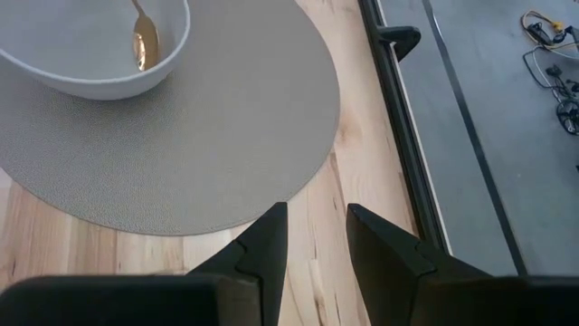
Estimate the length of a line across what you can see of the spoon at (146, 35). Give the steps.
True span ≈ 2.3 cm
Edges: (134, 35), (157, 35)
Span in pixels = 157 - 134 = 23 px
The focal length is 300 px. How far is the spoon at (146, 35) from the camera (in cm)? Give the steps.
Depth = focal length * true span / span in pixels = 300 * 2.3 / 23 = 30.0 cm
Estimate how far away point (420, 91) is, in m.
2.069
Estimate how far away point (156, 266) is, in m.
0.257
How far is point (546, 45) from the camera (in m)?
2.939
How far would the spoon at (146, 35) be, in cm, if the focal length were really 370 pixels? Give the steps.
Depth = focal length * true span / span in pixels = 370 * 2.3 / 23 = 37.0 cm
